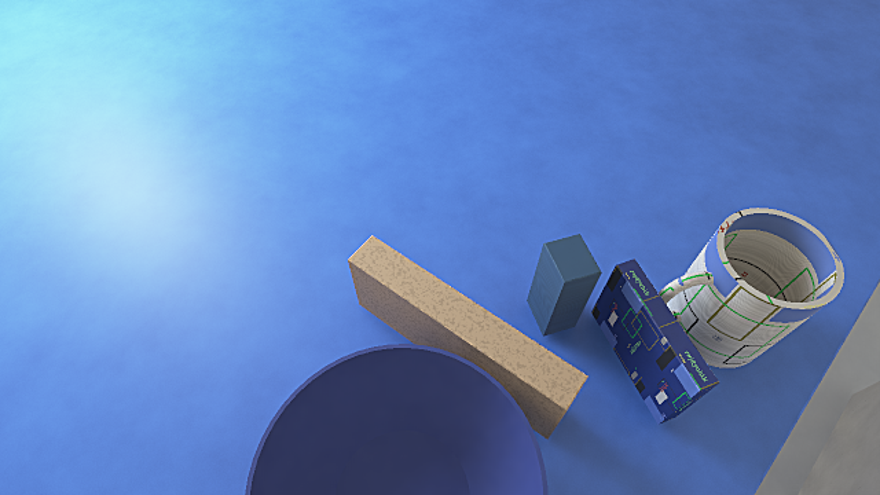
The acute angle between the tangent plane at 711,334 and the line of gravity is 1°.
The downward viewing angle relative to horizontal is 56°.
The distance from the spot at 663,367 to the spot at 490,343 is 13.0 centimetres.
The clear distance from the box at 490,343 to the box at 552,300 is 4.4 centimetres.
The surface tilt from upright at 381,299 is 0°.
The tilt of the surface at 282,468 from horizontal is 58°.
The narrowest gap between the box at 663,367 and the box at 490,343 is 6.3 centimetres.
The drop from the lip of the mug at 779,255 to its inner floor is 10.3 centimetres.
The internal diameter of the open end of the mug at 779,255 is 7.7 centimetres.
